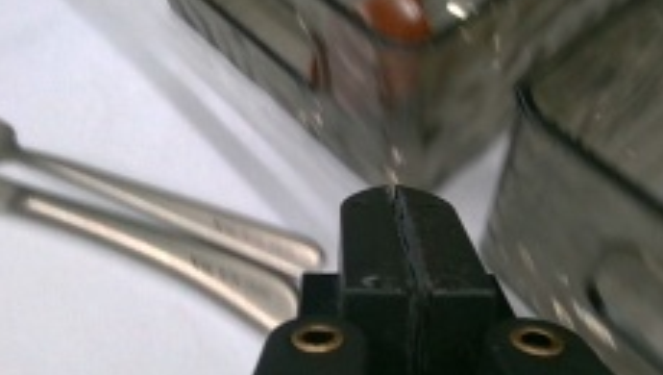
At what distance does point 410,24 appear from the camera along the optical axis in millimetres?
245

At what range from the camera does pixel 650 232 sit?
0.393 ft

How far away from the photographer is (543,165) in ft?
0.444

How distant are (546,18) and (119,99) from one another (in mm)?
160

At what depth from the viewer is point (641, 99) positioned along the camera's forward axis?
0.218 m

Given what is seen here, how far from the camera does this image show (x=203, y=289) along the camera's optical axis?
7.80 inches

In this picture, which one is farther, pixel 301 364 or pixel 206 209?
pixel 206 209

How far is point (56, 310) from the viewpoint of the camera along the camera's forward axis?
7.87 inches

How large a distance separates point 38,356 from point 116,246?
0.041 metres

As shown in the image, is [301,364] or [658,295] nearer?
[301,364]

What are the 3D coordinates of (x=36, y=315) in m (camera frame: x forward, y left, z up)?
(0.199, 0.095, -0.041)

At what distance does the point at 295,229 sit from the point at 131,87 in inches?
3.76

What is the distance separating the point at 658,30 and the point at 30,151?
217mm

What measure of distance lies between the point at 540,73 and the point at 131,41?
18.6 centimetres

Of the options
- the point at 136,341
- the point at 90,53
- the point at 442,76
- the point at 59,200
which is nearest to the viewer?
the point at 442,76

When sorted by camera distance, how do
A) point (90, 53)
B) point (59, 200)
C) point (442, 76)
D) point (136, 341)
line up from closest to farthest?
point (442, 76) → point (136, 341) → point (59, 200) → point (90, 53)

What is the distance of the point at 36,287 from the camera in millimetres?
205

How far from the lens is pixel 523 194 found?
5.89 inches

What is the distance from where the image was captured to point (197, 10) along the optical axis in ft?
0.788

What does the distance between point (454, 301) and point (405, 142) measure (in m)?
0.110

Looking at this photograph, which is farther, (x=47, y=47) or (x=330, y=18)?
(x=47, y=47)

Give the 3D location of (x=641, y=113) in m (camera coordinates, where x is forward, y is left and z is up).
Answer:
(0.218, -0.108, 0.026)

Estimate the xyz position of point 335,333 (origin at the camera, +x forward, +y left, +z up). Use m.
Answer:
(0.069, 0.000, -0.016)
